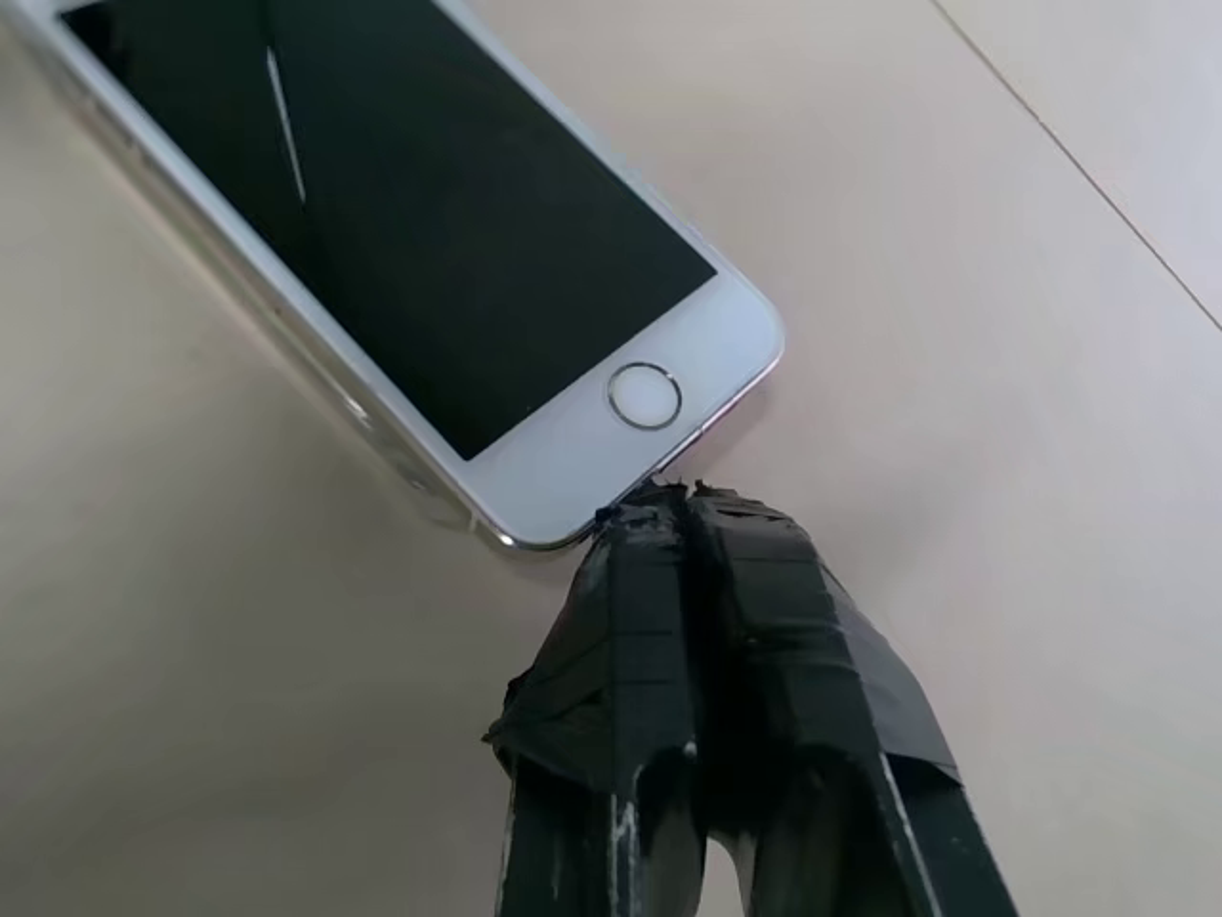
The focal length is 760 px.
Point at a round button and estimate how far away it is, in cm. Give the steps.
Location: (646, 396)
Endpoints: (645, 363), (645, 430)
Size in pixels = 430 − 363 = 67 px
Real size ≈ 1.0 cm
Depth = focal length × real size / size in pixels = 760 × 1.0 / 67 = 11.3 cm
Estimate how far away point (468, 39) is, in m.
0.12
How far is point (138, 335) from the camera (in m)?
0.10
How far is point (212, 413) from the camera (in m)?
0.10
